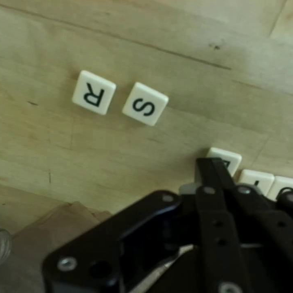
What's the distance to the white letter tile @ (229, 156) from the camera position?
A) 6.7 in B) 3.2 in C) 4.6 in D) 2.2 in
A
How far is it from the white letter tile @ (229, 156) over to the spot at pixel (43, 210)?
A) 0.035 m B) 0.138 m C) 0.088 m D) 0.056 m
B
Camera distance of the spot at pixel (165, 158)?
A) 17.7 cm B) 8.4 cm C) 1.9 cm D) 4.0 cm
A
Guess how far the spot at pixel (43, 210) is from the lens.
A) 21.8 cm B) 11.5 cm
A
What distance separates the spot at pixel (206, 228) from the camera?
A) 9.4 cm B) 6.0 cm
A
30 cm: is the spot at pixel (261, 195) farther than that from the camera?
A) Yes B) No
B
